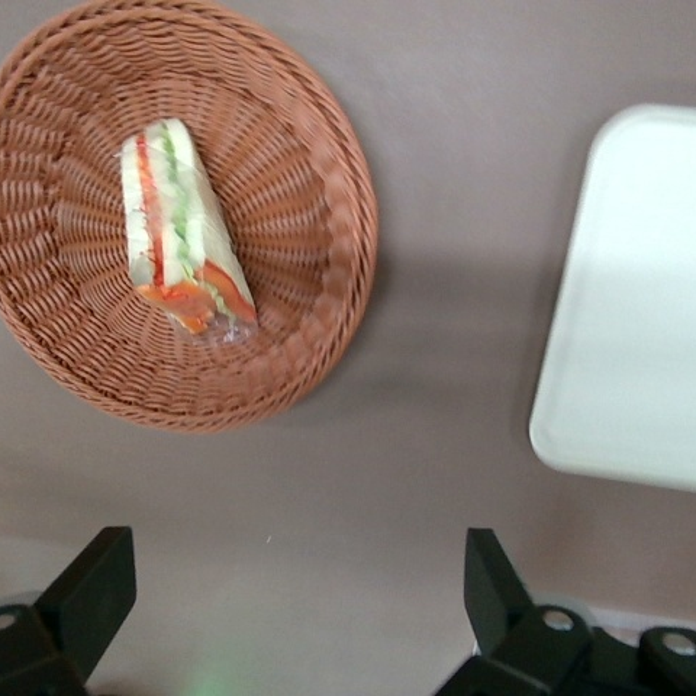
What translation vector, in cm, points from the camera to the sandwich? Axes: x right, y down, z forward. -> (-9.7, -7.4, 33.1)
